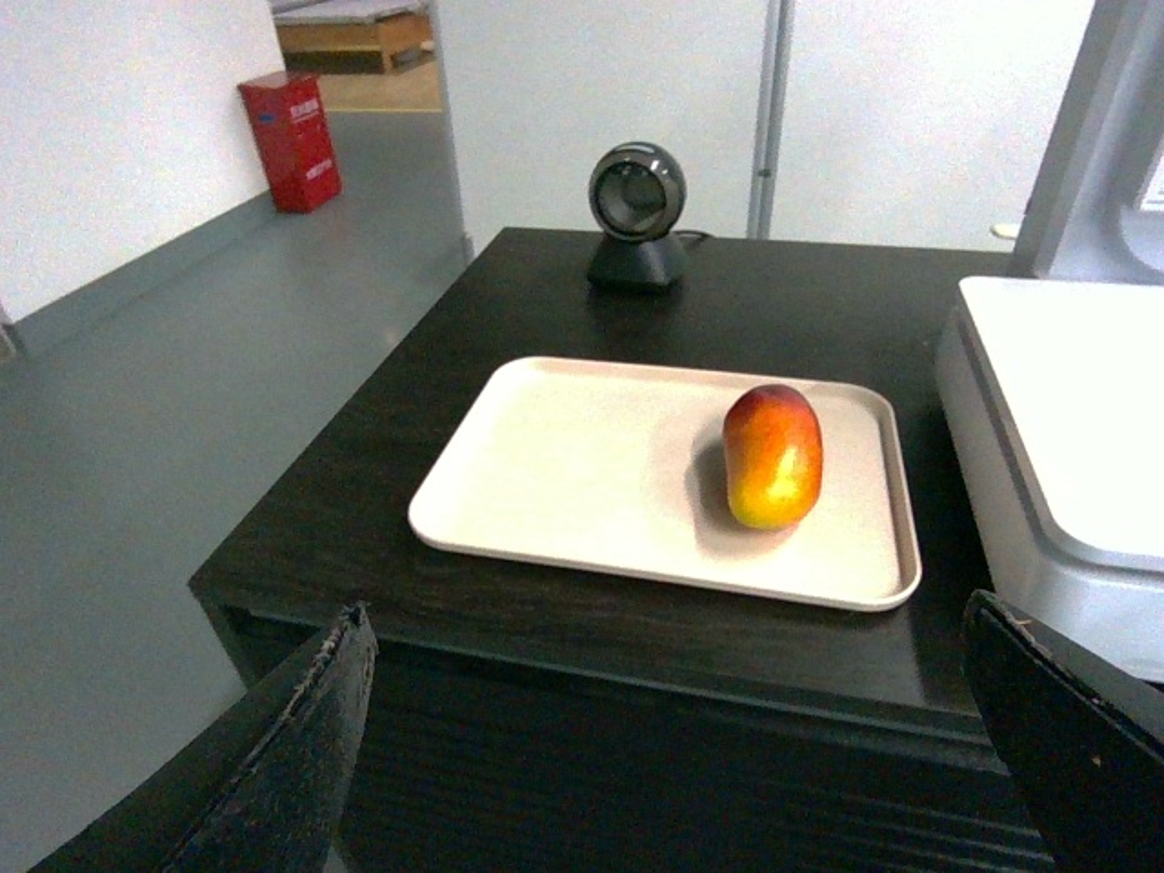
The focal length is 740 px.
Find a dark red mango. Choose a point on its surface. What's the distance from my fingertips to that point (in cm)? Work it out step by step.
Where the fingertips would meet: at (662, 618), depth ~ 10.0 cm
Dark red mango: at (773, 457), depth ~ 42.3 cm
Ahead = object depth - fingertip depth = 42.3 - 10.0 = 32.3 cm
Right of the fingertips ~ 9.2 cm
Down from the fingertips ~ -2.0 cm
Distance = sqrt(ahead**2 + right**2 + down**2) = sqrt(32.3**2 + 9.2**2 + (-2.0)**2) = 33.6 cm
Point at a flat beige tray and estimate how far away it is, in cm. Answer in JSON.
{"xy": [582, 473], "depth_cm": 49.7}
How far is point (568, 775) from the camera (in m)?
0.429
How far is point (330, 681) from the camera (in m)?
0.083
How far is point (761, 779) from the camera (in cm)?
39.7
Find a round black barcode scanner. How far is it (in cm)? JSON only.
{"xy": [637, 219], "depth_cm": 69.9}
